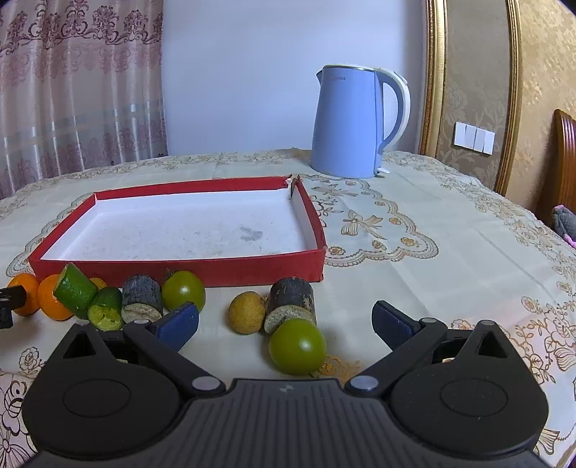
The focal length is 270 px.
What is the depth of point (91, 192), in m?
0.45
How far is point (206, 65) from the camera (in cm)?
104.8
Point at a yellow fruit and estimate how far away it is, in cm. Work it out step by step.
Pixel: (247, 311)
Endpoints: (246, 291), (246, 334)
Size in the image = 334 - 291 = 43 px
Real size ≈ 3.1 cm
Depth = focal length · real size / size in the image = 270 · 3.1 / 43 = 19.5 cm
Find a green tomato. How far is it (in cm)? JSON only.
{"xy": [297, 346], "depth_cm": 14.9}
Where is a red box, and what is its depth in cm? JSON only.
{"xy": [179, 218], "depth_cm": 34.2}
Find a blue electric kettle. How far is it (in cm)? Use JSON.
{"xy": [349, 143], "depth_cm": 49.8}
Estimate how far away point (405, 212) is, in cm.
38.7
